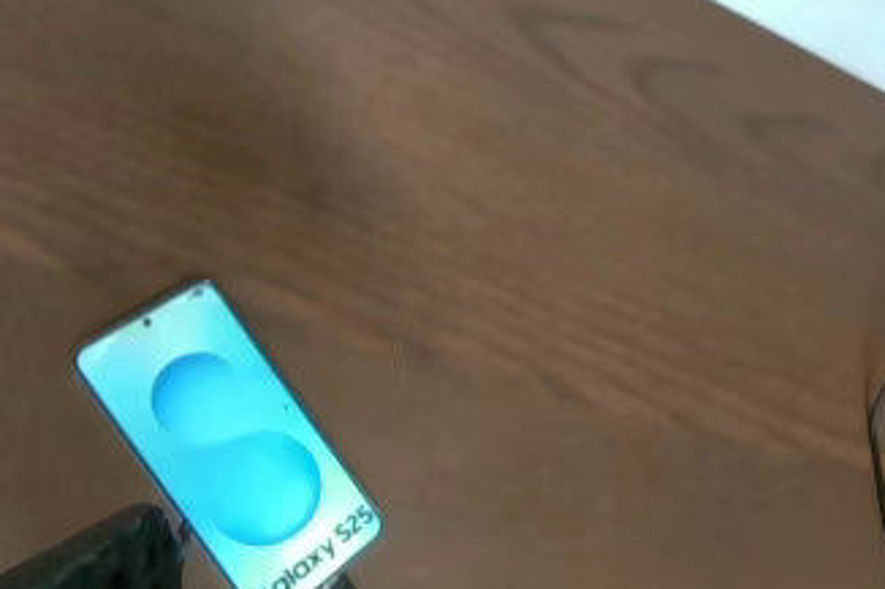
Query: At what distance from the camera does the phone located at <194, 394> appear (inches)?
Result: It's roughly 15.3 in from the lens.
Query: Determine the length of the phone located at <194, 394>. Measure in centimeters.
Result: Looks like 14.7 cm.
